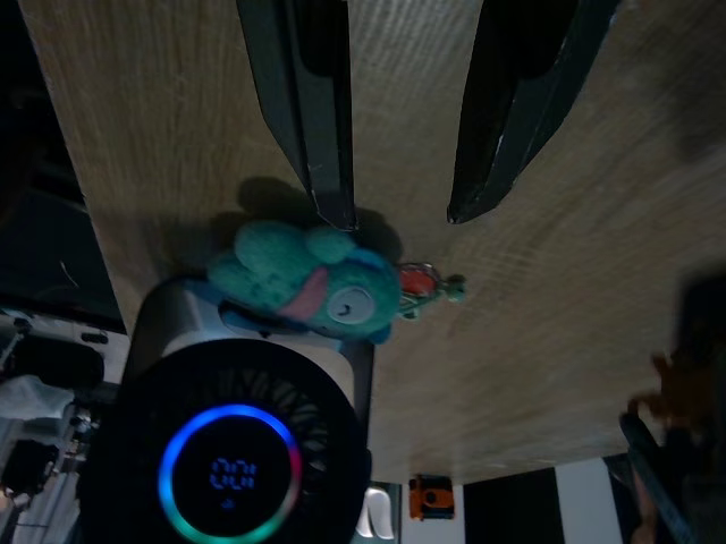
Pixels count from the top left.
Give me the depth of the spot at (60, 60). Roughly is fine.

169 mm, roughly.

How much further from the lens than the spot at (114, 77) is the spot at (560, 209)? Roughly is fine.

Something like 33 mm.

Depth to the spot at (168, 100), please. Roughly is fine.

181 mm, roughly.

Say the depth of the spot at (186, 129). Roughly is fine.

Maybe 191 mm.

Tell me the distance from the viewpoint to the spot at (99, 84). Roughly is fine.

It's 187 mm away.

